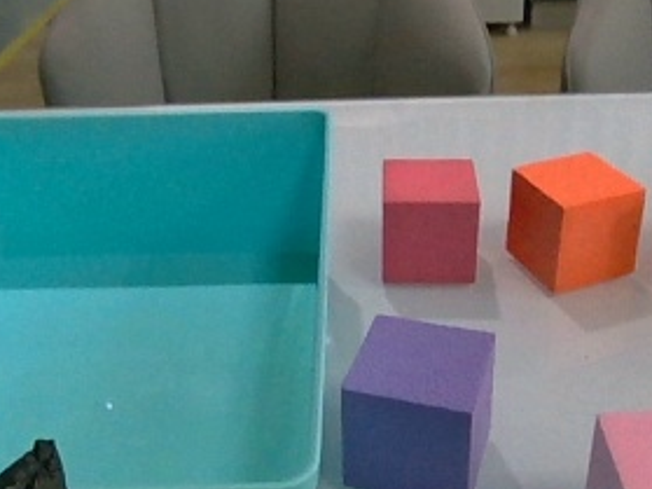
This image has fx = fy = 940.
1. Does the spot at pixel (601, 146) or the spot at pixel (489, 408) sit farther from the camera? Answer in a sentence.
Between the spot at pixel (601, 146) and the spot at pixel (489, 408), the more distant from the lens is the spot at pixel (601, 146).
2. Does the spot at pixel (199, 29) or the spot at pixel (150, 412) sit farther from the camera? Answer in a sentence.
Between the spot at pixel (199, 29) and the spot at pixel (150, 412), the more distant from the lens is the spot at pixel (199, 29).
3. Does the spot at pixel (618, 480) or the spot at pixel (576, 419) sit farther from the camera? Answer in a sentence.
Between the spot at pixel (618, 480) and the spot at pixel (576, 419), the more distant from the lens is the spot at pixel (576, 419).
